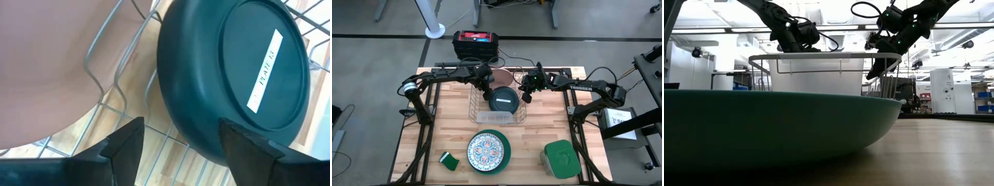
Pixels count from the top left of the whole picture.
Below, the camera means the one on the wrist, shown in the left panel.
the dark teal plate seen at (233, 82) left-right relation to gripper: right
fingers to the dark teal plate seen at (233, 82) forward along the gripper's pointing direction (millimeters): 25
